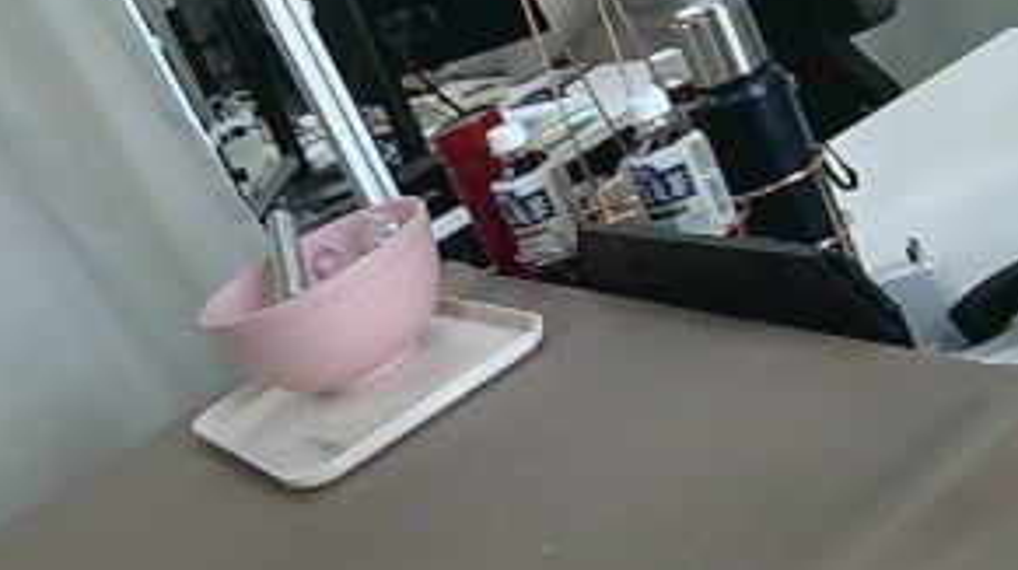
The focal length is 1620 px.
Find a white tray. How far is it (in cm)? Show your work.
Location: (306, 438)
Opposite edges: (235, 454), (541, 325)
Size in pixels = √((541 - 235)² + (454 - 325)²) = 332 px
Real size ≈ 26.0 cm
Depth = focal length × real size / size in pixels = 1620 × 26.0 / 332 = 126.9 cm
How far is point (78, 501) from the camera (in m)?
1.336
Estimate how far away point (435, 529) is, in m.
0.938
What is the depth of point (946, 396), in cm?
79.3
